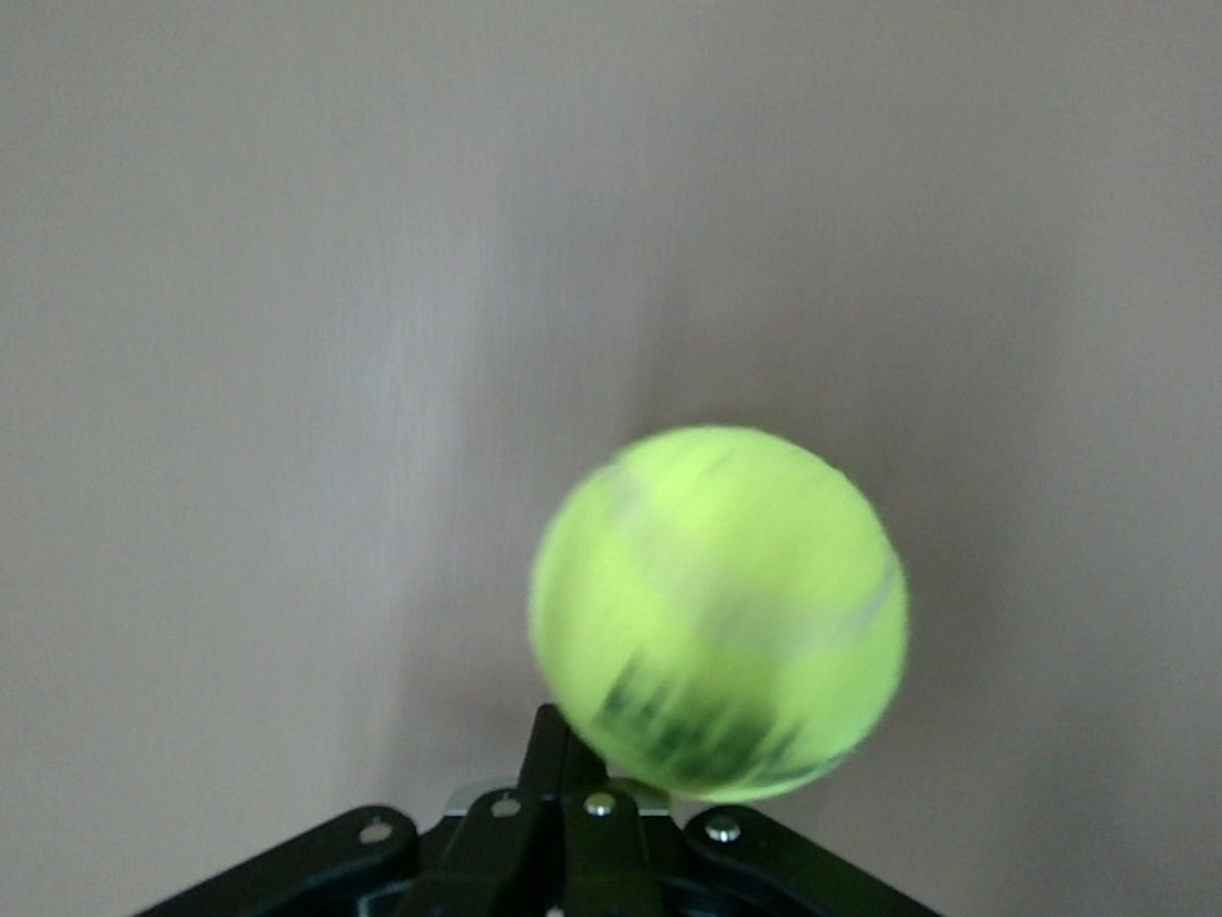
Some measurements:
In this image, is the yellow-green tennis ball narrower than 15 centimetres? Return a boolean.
True
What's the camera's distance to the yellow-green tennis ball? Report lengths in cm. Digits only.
12.8
